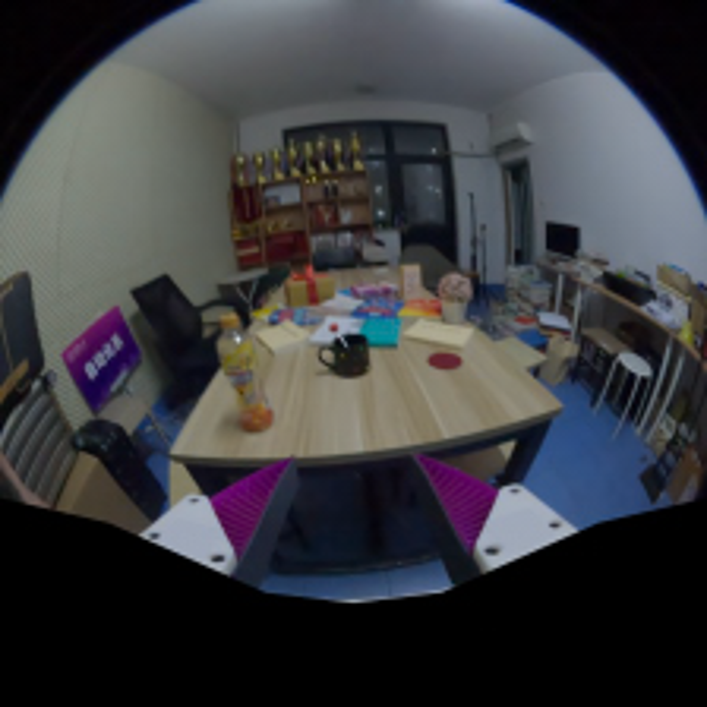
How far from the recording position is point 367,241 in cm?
332.0

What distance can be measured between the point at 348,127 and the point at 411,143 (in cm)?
90.4

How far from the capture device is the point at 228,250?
9.892ft

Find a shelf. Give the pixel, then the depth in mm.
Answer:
(301, 197), 3051 mm

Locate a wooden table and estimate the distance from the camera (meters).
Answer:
(380, 411), 0.523 meters

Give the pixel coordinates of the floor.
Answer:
(585, 443)

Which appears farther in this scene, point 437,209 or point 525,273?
point 437,209

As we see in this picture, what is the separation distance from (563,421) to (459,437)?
4.938 feet

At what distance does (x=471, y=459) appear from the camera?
2.532ft

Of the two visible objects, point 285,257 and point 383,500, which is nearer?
point 383,500

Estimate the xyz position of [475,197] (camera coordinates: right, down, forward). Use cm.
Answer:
(177.8, -227.7, 330.2)

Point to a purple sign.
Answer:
(105, 364)

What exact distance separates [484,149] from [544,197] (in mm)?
1455

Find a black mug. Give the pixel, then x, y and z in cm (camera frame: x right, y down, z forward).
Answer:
(345, 355), at (-1.9, 0.6, 63.2)

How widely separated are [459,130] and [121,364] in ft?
15.48

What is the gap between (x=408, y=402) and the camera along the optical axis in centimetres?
54.2

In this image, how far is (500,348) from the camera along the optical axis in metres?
0.72

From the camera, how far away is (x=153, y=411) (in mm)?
1603

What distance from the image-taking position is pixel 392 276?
164.7cm

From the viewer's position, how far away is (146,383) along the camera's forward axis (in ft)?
5.19

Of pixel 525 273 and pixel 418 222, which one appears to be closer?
pixel 525 273

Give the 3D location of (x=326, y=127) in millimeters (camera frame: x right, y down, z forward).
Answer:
(-369, -3044, 2789)

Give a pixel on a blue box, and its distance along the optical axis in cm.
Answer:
(380, 326), 88.1 cm
